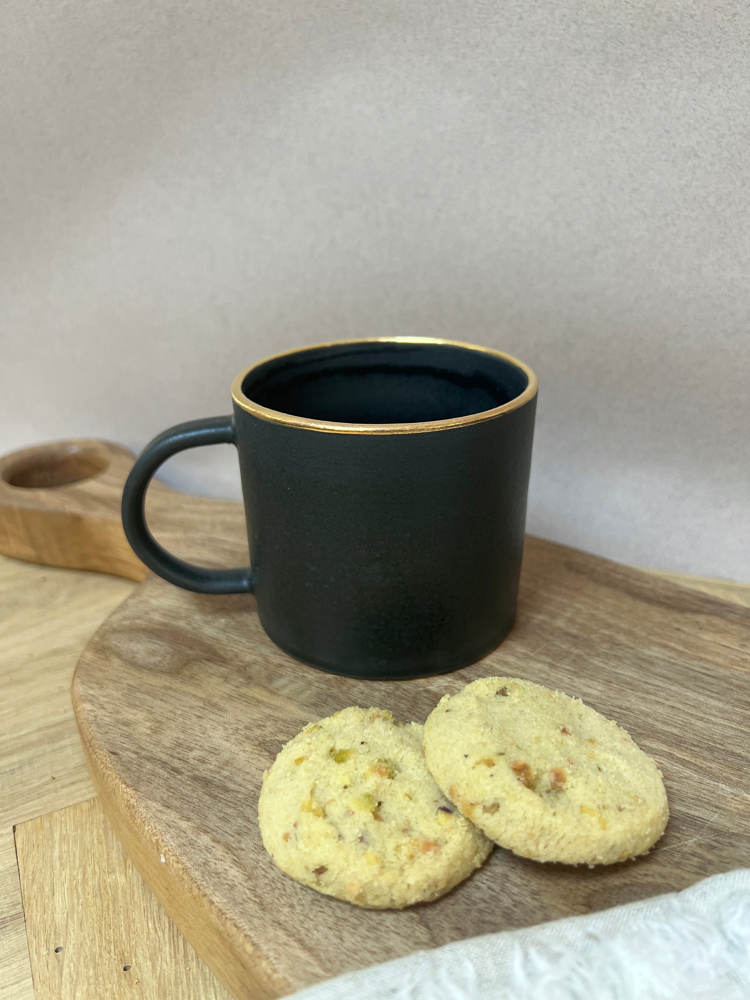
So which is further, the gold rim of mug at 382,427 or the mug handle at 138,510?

mug handle

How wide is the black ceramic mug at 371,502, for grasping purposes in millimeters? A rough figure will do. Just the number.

96

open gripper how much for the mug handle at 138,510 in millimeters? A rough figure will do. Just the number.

41

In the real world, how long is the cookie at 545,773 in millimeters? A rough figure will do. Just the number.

63

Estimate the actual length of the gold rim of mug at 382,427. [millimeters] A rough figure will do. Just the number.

81

